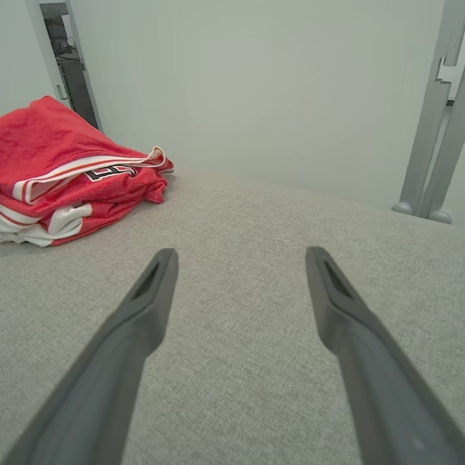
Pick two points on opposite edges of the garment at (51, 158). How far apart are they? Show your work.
Physical span ≈ 15.5 cm
Opposite edges: (29, 106), (85, 234)
Apparent span = sqrt((85 - 29)^2 + (234 - 106)^2) = 140 px
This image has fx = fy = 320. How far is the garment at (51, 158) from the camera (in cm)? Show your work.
Depth = focal length * physical span / apparent span = 320 * 15.5 / 140 = 35.4 cm
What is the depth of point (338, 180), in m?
0.70
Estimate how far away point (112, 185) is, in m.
0.36
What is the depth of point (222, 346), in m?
0.22
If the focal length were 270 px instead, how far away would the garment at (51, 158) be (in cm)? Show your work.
Depth = focal length * physical span / apparent span = 270 * 15.5 / 140 = 29.9 cm
